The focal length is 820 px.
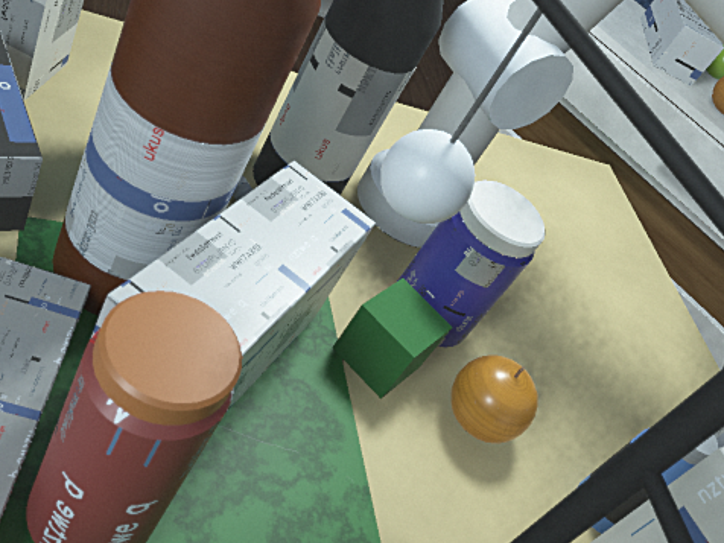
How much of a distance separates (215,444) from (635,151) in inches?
39.66

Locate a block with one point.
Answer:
[391, 336]

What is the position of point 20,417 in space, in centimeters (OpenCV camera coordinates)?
(-17.4, 7.4, 42.4)

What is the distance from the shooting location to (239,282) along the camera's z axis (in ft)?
1.440

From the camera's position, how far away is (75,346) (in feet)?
1.621

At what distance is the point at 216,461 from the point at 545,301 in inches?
14.20

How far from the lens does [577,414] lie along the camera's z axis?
652 mm

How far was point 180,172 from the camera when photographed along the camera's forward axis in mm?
433

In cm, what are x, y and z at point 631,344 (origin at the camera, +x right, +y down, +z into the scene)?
(24.8, 6.7, 74.7)

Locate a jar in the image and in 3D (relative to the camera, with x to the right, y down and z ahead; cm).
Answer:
(131, 428), at (-9.0, 6.1, 32.5)

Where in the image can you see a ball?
[428, 177]

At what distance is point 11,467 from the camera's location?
0.406 meters

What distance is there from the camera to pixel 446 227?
0.576m

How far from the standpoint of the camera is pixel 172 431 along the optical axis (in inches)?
12.99

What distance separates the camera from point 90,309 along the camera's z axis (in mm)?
512
